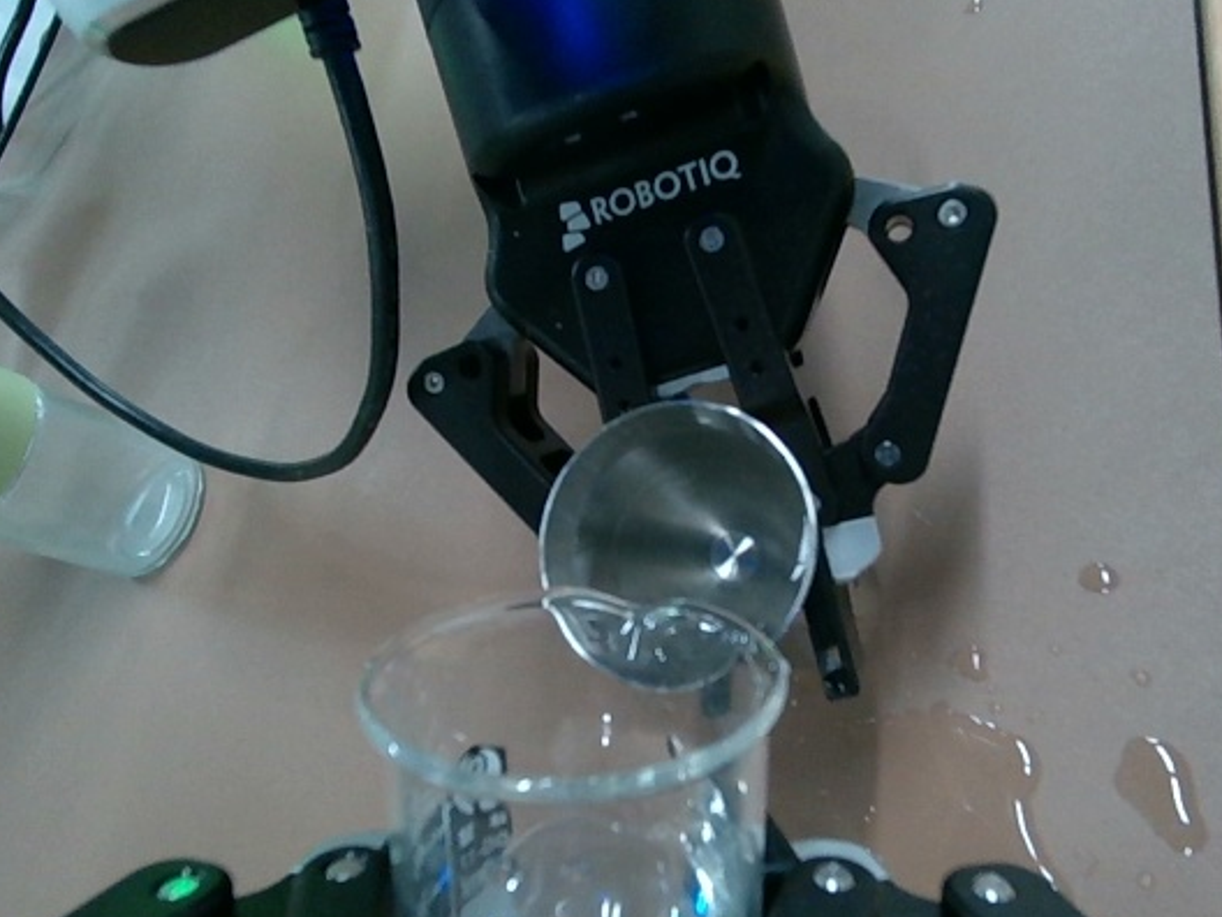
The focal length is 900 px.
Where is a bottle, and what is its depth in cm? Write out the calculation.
Location: (24, 466)
Edges: (11, 546), (67, 398)
Apparent span = √((67 − 11)² + (546 − 398)²) = 158 px
True span ≈ 7.0 cm
Distance from the camera = focal length × true span / apparent span = 900 × 7.0 / 158 = 39.9 cm
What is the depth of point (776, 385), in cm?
18.2
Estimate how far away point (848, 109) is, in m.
0.344
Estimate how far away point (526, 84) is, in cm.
16.9
